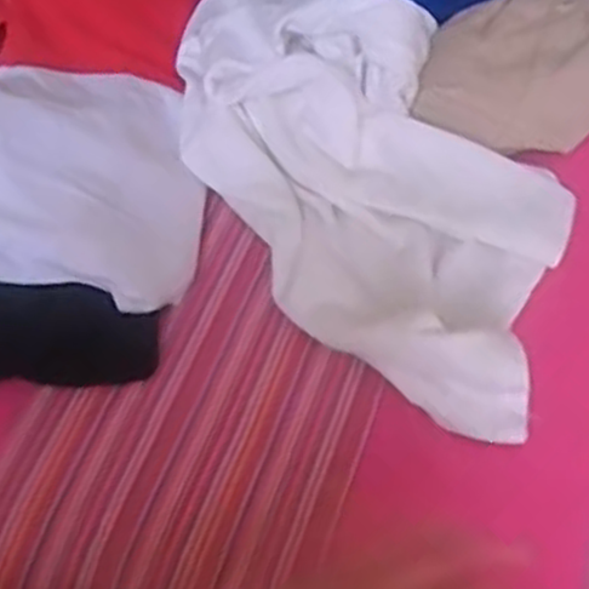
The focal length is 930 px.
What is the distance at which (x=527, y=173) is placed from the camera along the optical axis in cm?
55.8

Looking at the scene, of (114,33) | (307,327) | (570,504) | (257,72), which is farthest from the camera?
(114,33)

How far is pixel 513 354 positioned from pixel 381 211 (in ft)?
0.45

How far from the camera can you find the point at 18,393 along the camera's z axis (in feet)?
1.68

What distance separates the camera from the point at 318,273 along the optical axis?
0.53 m

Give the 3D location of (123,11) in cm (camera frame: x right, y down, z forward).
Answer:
(-12.5, -20.7, 66.4)

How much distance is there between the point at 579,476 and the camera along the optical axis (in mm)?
467

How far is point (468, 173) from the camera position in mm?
563

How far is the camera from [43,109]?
54.4cm

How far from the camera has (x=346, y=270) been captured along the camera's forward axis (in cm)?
53.1

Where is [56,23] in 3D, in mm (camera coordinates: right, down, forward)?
(-167, -190, 636)

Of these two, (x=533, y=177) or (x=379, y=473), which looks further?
(x=533, y=177)

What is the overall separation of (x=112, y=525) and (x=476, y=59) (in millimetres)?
347

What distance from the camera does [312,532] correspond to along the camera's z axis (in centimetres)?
46.2

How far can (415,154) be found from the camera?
572 mm

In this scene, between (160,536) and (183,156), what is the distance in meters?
0.24

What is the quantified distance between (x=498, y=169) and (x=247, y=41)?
17.7cm

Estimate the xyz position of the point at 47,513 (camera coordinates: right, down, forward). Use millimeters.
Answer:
(-125, 110, 473)

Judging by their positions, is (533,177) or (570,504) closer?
(570,504)

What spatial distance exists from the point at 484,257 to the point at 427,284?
41 mm

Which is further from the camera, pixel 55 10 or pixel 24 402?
pixel 55 10

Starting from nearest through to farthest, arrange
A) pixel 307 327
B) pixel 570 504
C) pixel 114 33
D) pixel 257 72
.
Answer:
1. pixel 570 504
2. pixel 307 327
3. pixel 257 72
4. pixel 114 33

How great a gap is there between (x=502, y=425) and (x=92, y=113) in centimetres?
30.2
